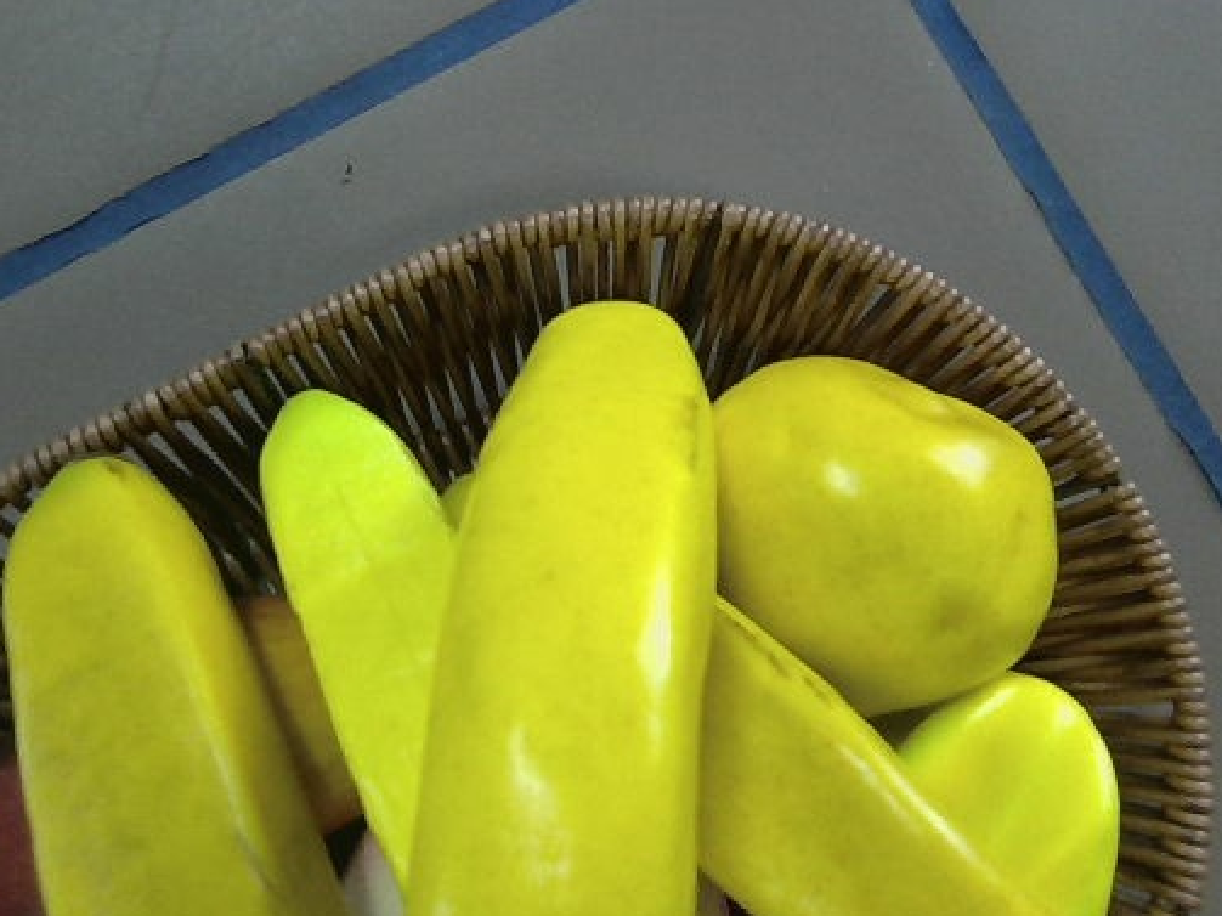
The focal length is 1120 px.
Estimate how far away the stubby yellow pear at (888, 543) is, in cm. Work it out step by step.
Physical size ≈ 6.8 cm
Edges: (883, 370), (894, 712)
Size in the image = sqrt((894 - 883)^2 + (712 - 370)^2) = 342 px
Depth = focal length * physical size / size in the image = 1120 * 6.8 / 342 = 22.3 cm
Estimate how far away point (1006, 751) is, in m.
0.216
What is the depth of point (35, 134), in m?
0.284
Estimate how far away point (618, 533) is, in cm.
16.5
